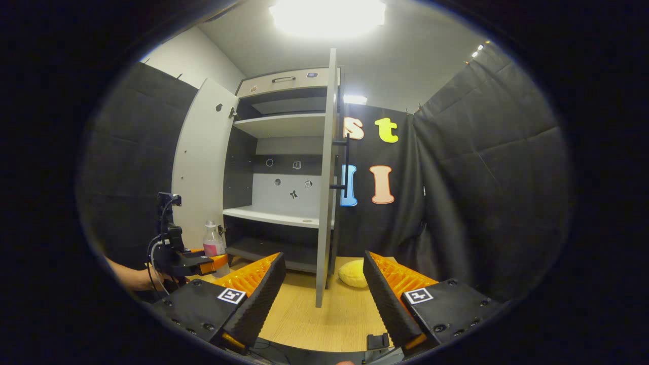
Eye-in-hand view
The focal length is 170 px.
Query: How far away does the point at column 436, row 269 sit from the point where this was shot? I need it in centimetres. Reply in plain English.
Result: The point at column 436, row 269 sits 69.6 centimetres from the camera.
Query: How far is the bottle seen at column 212, row 247 from me, looking through this camera? I need it in centimetres. Reply in plain English.
Result: The bottle seen at column 212, row 247 appears at a camera distance of 27.5 centimetres.
Query: depth from camera for the point at column 223, row 97
I need it in centimetres. Reply in plain English.
Result: The estimated depth of the point at column 223, row 97 from the camera is 48.3 centimetres.
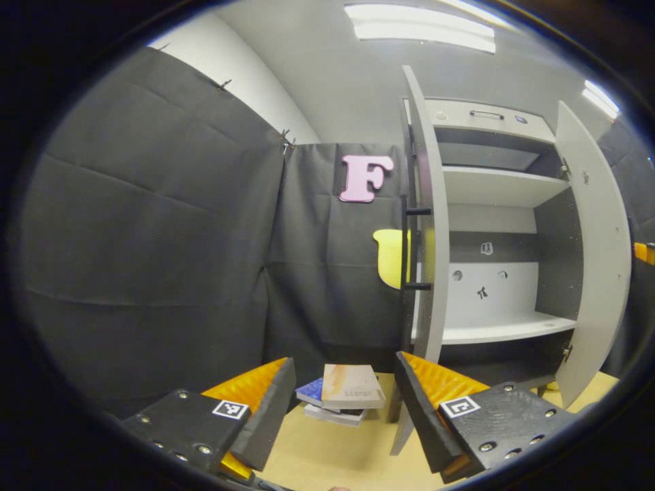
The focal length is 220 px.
Query: How far away does the point at column 166, row 305 sit from the point where this was shot? I need it in centimetres. Reply in plain English.
Result: The point at column 166, row 305 sits 57.6 centimetres from the camera.
Query: How far is the point at column 482, row 250 from me, looking through this camera? I need it in centimetres. Reply in plain English.
Result: The point at column 482, row 250 appears at a camera distance of 61.9 centimetres.
Query: depth from camera for the point at column 440, row 254
I need it in centimetres. Reply in plain English.
Result: The estimated depth of the point at column 440, row 254 from the camera is 21.7 centimetres.
